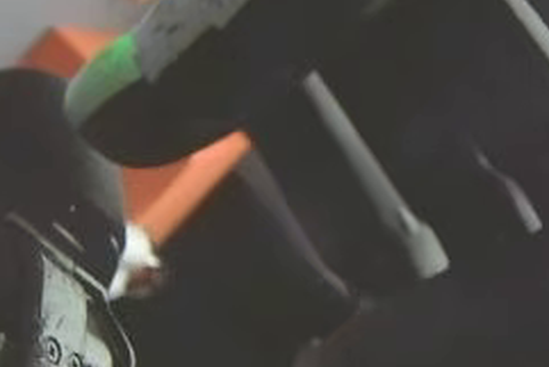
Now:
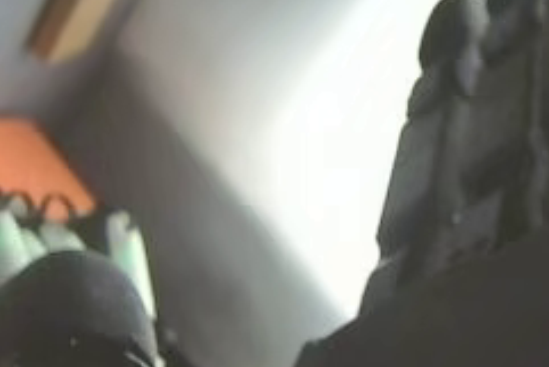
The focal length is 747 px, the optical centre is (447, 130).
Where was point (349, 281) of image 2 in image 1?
hidden
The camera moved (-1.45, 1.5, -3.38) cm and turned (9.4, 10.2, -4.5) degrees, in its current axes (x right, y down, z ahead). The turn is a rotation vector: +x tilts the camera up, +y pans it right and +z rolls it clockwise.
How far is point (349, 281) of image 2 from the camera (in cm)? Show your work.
In image 1: hidden, so can't triangulate
Depth ≈ 51.0 cm
